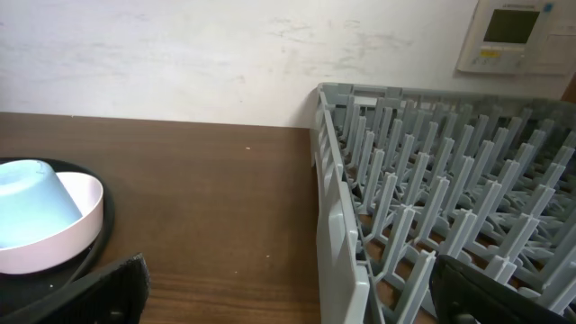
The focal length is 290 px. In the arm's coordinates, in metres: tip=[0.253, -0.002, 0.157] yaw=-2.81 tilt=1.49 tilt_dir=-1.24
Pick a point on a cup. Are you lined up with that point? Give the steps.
Cup: at (39, 210)
Where the gripper would land if it went straight down: below the image
Error right in the image ≈ -0.221 m
Error up in the image ≈ 0.141 m
Image right, in the arm's axes = (cos(yaw), sin(yaw)) = (cos(-2.81), sin(-2.81)) = (-0.946, -0.326)
Image up, in the arm's axes = (-sin(yaw), cos(yaw)) = (0.326, -0.946)
Move = error right * image right + error up * image up = -0.221 * (-0.946, -0.326) + 0.141 * (0.326, -0.946) = (0.255, -0.061) m
Target = tip + move = (0.253, -0.002) + (0.255, -0.061) = (0.508, -0.063) m
Distance to move = sqrt(0.255^2 + (-0.061)^2) = 0.262 m
Lined up (within 0.02 m)? 0.262 >= 0.02, so no
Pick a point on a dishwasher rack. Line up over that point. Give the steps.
Dishwasher rack: at (412, 179)
Where the gripper would land if it went straight down: below the image
Error right in the image ≈ 0.167 m
Error up in the image ≈ 0.247 m
Image right, in the arm's axes = (cos(yaw), sin(yaw)) = (cos(-2.81), sin(-2.81)) = (-0.946, -0.326)
Image up, in the arm's axes = (-sin(yaw), cos(yaw)) = (0.326, -0.946)
Move = error right * image right + error up * image up = 0.167 * (-0.946, -0.326) + 0.247 * (0.326, -0.946) = (-0.077, -0.288) m
Target = tip + move = (0.253, -0.002) + (-0.077, -0.288) = (0.176, -0.290) m
Distance to move = sqrt((-0.077)^2 + (-0.288)^2) = 0.298 m
Lined up already (within 0.02 m)? 0.298 >= 0.02, so no
